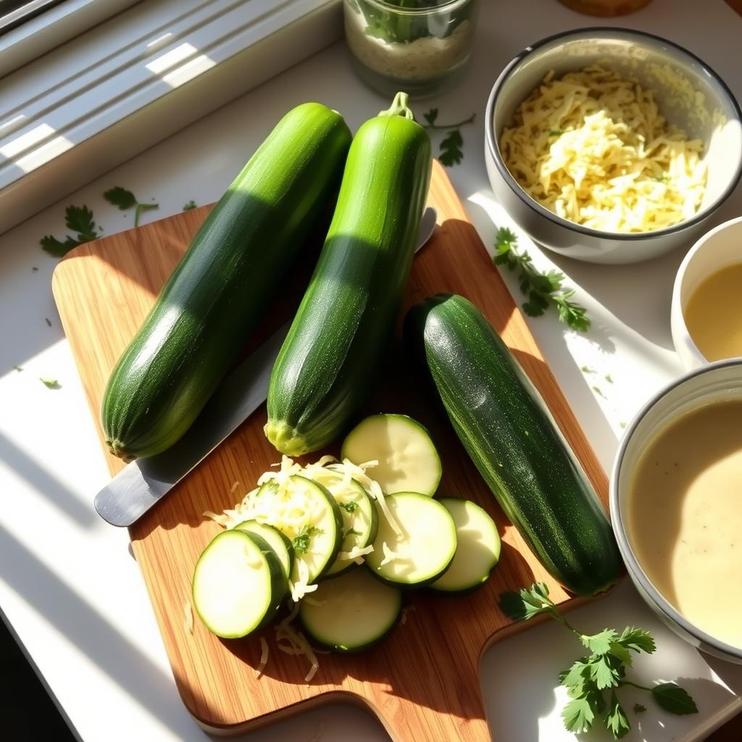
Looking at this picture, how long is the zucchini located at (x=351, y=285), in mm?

193

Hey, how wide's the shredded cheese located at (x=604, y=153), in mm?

87

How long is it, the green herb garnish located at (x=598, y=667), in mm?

108

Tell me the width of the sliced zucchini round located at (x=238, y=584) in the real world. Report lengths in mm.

51

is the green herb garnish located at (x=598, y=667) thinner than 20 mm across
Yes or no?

no

